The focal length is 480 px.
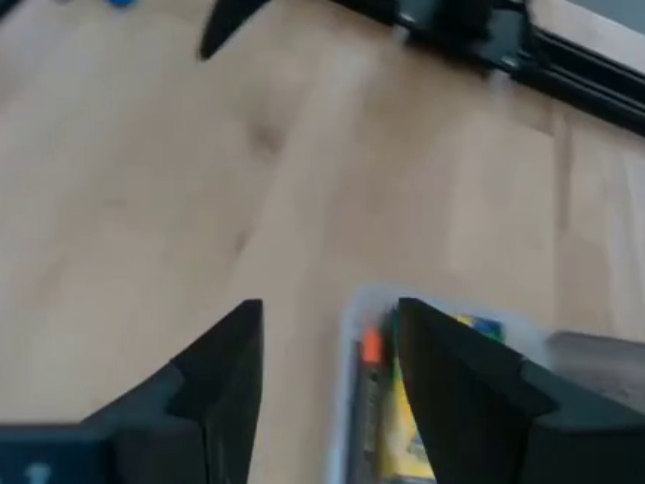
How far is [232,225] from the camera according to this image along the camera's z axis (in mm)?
327

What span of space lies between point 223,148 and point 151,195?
6.7 centimetres

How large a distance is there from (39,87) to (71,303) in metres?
0.171

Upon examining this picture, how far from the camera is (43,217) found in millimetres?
289

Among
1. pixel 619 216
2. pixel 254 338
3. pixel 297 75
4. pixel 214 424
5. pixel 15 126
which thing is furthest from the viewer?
pixel 619 216

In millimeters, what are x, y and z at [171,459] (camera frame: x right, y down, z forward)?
(-15, 21, 46)

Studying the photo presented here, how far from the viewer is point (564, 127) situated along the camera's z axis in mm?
488

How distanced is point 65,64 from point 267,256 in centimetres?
21.5

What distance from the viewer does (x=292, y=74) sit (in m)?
0.412

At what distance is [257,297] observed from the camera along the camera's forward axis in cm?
30.8

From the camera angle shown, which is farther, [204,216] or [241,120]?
[241,120]

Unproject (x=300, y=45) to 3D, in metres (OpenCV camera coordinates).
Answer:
(-0.021, -0.179, 0.433)

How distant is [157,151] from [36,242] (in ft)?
0.339

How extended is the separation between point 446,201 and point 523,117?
152 millimetres

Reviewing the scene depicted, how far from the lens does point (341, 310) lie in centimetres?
32.2

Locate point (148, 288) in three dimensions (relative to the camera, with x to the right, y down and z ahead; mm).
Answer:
(-108, 29, 289)

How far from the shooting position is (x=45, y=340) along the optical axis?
0.844 feet

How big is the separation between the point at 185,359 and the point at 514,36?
0.522 m

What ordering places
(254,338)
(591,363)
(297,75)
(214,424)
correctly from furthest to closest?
(297,75), (591,363), (254,338), (214,424)

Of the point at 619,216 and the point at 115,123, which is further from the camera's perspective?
the point at 619,216

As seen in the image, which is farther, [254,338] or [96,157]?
[96,157]

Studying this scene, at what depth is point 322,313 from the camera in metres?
0.316

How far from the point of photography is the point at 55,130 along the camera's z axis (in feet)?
1.048
